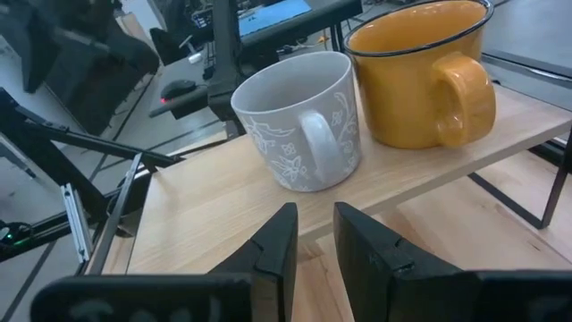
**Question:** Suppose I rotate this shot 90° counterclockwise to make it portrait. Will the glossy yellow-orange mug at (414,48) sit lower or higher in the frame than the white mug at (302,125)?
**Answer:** higher

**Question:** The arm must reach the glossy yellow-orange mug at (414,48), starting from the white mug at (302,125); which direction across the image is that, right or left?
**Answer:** right

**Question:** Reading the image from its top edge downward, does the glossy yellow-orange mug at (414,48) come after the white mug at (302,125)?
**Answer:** no

